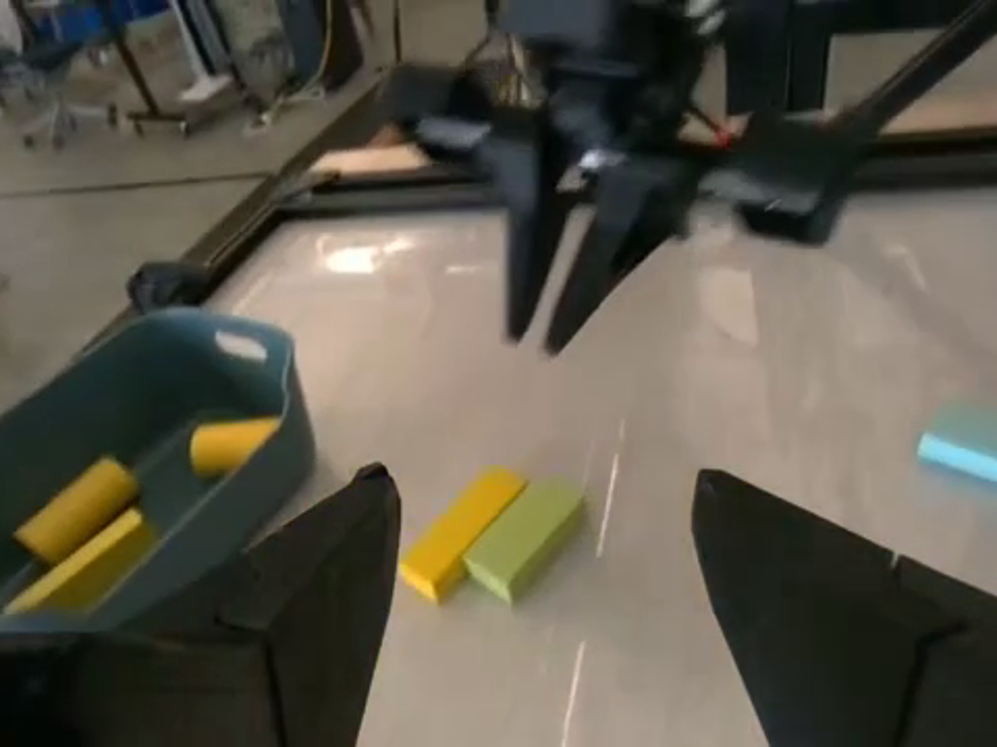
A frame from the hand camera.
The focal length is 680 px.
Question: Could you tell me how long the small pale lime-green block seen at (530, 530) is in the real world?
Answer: 6.5 cm

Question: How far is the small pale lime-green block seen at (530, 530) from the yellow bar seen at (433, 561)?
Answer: 4.9 cm

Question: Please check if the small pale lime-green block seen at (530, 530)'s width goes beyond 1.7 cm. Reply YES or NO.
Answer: YES

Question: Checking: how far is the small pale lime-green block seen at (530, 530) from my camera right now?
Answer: 32.8 cm

